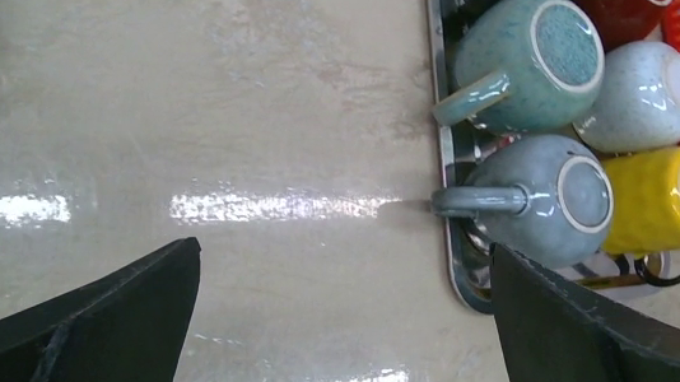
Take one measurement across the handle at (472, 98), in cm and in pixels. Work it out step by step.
Real span ≈ 5.7 cm
Endpoints: (435, 118), (509, 80)
Span in the image = √((509 − 435)² + (118 − 80)²) = 83 px
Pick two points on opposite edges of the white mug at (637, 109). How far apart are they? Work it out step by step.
Real span ≈ 9.1 cm
Endpoints: (634, 42), (640, 150)
Span in the image = √((640 − 634)² + (150 − 42)²) = 108 px
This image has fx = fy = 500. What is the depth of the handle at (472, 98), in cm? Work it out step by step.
Distance from the camera = focal length × real span ÷ span in the image = 500 × 5.7 ÷ 83 = 34.3 cm
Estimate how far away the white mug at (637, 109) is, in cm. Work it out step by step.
Distance from the camera = focal length × real span ÷ span in the image = 500 × 9.1 ÷ 108 = 42.1 cm
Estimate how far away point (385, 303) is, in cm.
34.8
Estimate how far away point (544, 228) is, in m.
0.319
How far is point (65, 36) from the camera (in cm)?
28.9
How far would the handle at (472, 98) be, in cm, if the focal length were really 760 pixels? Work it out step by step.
Distance from the camera = focal length × real span ÷ span in the image = 760 × 5.7 ÷ 83 = 52.2 cm
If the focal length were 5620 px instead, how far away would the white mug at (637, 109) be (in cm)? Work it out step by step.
Distance from the camera = focal length × real span ÷ span in the image = 5620 × 9.1 ÷ 108 = 473.5 cm
